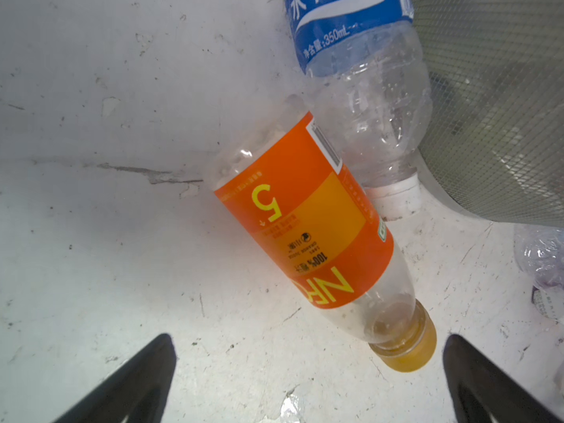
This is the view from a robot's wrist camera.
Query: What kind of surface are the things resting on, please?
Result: They are resting on a pale, whitish surface with dark scuffs and specks.
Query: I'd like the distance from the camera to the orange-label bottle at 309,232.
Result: Around 0.112 m
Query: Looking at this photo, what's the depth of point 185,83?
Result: Around 0.154 m
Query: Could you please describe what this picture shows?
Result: A clear plastic bottle with an orange label and an orange cap lies near another clear bottle with a blue label, beside a grey mesh object, with dark gripper tips at the bottom edge.
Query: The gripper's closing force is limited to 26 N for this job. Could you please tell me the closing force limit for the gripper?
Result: The gripper's closing force limit is 26 N.
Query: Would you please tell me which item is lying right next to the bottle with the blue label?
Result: The bottle with the orange label is lying right next to it.
